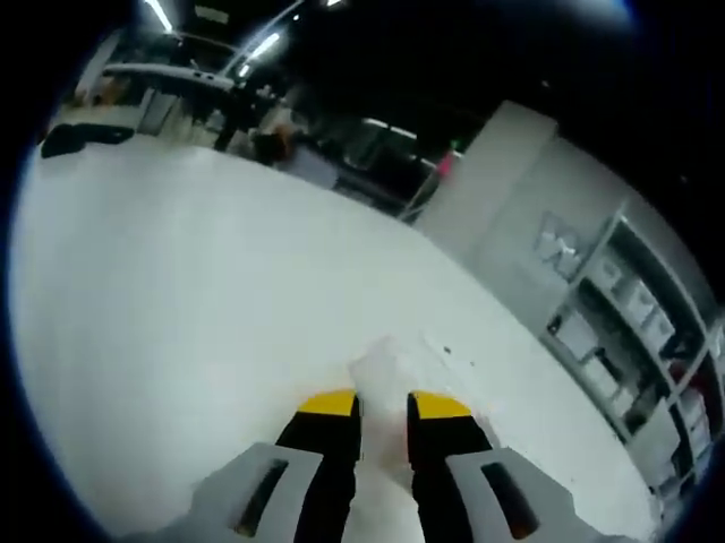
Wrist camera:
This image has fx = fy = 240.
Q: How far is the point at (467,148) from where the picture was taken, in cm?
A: 238.3 centimeters.
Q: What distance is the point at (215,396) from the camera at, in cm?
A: 7.8 centimeters.
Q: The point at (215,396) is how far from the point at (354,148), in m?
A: 4.107 meters.
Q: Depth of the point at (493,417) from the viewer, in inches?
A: 7.1 inches.
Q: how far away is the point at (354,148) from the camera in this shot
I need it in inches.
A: 138.7 inches.
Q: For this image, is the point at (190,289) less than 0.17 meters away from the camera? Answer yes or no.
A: Yes.
